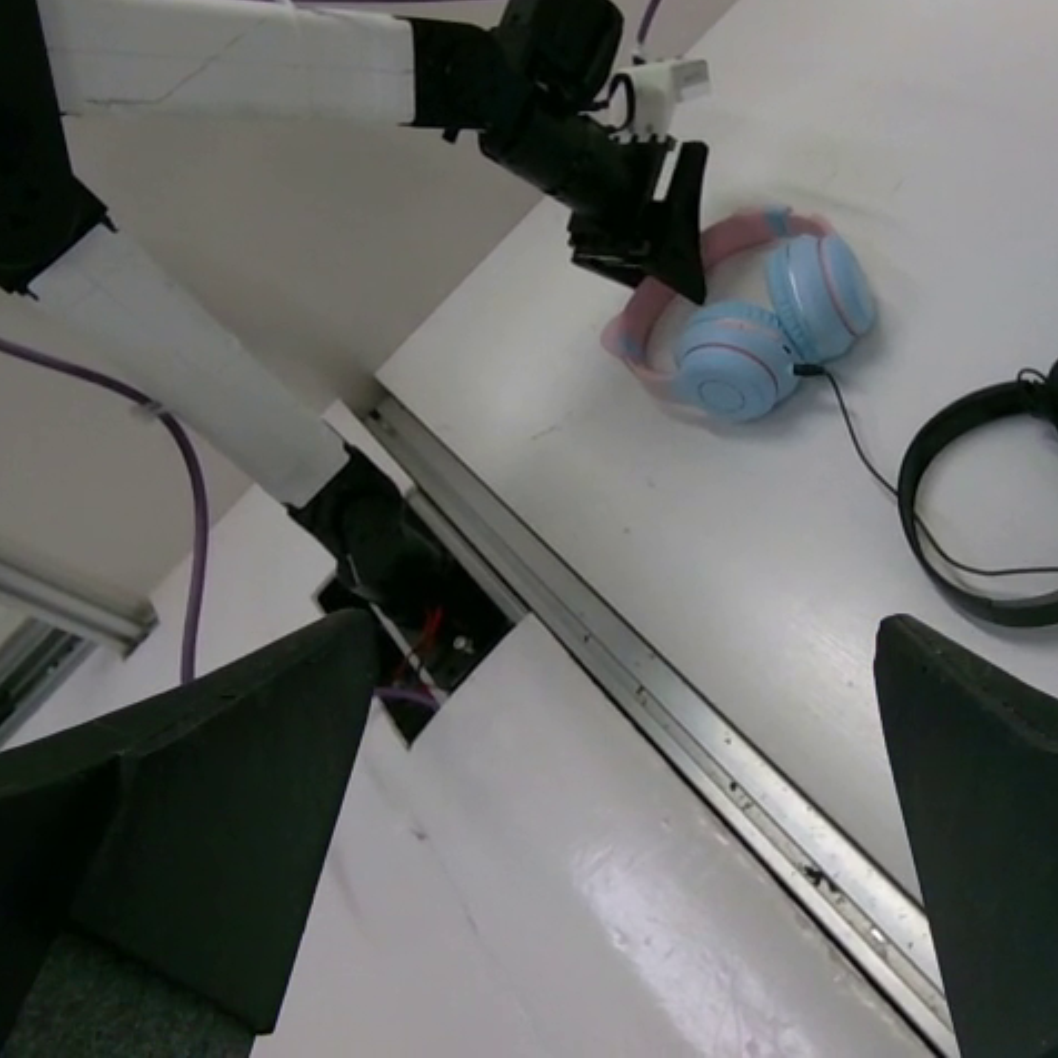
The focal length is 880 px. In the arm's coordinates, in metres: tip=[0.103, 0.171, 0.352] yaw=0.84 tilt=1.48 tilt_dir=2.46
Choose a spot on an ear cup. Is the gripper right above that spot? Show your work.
Ear cup: pixel (736, 356)
Spot straight below the gripper: (992, 928)
Offset right in the picture ≈ -0.081 m
Offset up in the picture ≈ 0.339 m
Picture right, in the arm's axes = (cos(yaw), sin(yaw)) = (cos(0.84), sin(0.84)) = (0.667, 0.745)
Picture up, in the arm's axes = (-sin(yaw), cos(yaw)) = (-0.745, 0.667)
Move = offset right · picture right + offset up · picture up = -0.081 · (0.667, 0.745) + 0.339 · (-0.745, 0.667) = (-0.307, 0.166) m
New position = tip + move = (0.103, 0.171) + (-0.307, 0.166) = (-0.204, 0.337) m
Length of the move = √((-0.307)² + 0.166²) = 0.349 m
Lined up (within 0.02 m)? 0.349 ≥ 0.02, so no
